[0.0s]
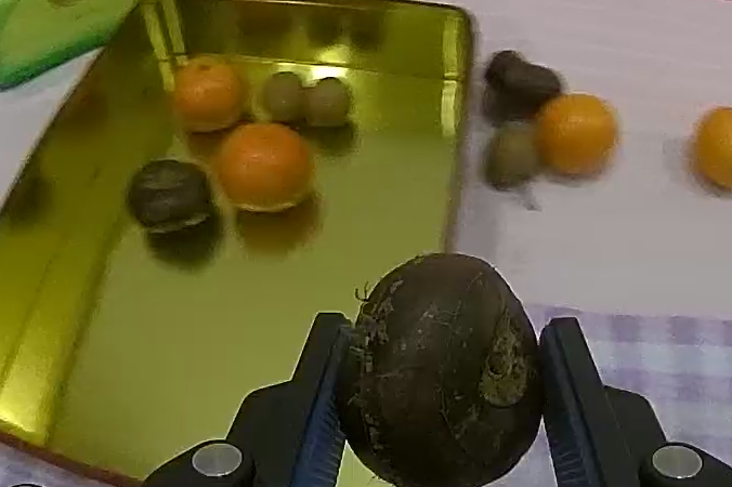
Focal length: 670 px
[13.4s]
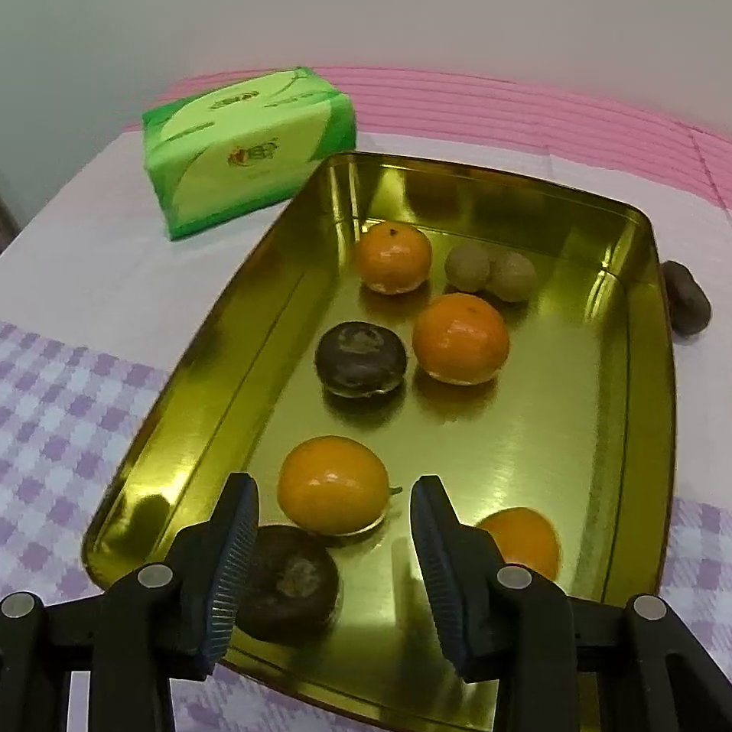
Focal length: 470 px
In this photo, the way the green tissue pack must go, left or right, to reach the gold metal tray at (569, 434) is right.
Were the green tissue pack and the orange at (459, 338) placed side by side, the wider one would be the green tissue pack.
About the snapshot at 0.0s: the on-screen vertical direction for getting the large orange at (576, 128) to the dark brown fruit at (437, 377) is down
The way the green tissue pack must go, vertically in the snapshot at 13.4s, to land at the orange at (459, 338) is down.
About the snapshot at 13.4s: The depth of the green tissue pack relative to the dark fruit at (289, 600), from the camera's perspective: farther.
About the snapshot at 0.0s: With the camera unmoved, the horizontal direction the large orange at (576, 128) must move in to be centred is left.
